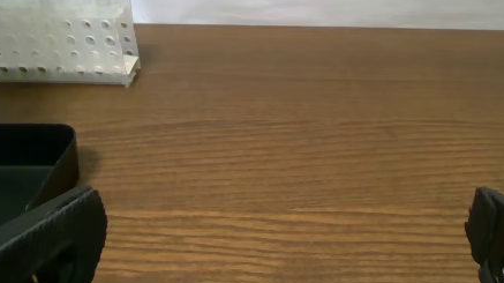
how far is the hand from the rack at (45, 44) at the finger tips
approx. 43 centimeters
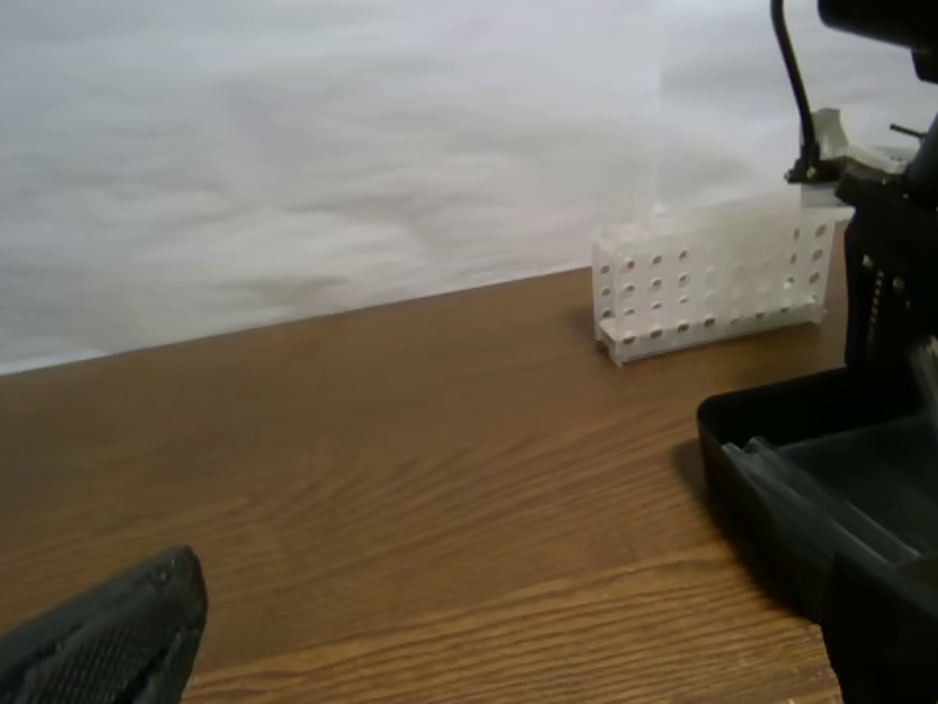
how far is the hand from the white rack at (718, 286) at the finger tips
approx. 42 centimeters
